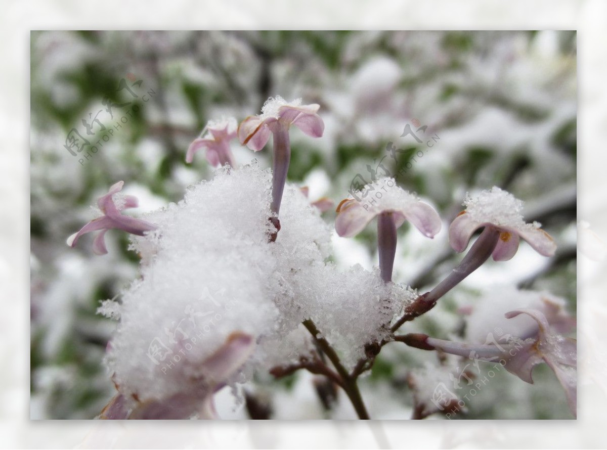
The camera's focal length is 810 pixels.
how long is the pale pink blossom at (192, 389) actually, not in the image 1.7 centimeters
Work out how long the lilac flower at (518, 351) is. 2.2 centimeters
Depth-wise, the pale pink blossom at (192, 389) or the flower stem at (340, 370): which comes first? The pale pink blossom
What's the biggest dimension of the snow-covered flower cluster at (290, 282)? 6.0 centimeters
Compute the norm of the vector from the pale pink blossom at (192, 389) to the snow-covered flower cluster at (290, 282). 1.9 centimeters
